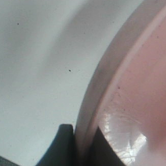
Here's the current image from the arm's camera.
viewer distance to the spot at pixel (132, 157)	12.6 cm.
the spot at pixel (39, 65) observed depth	21.2 cm.
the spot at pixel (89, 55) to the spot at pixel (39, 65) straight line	5.0 cm.
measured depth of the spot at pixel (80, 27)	22.2 cm.
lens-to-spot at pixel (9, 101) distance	20.7 cm.
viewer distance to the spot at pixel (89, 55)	23.6 cm.
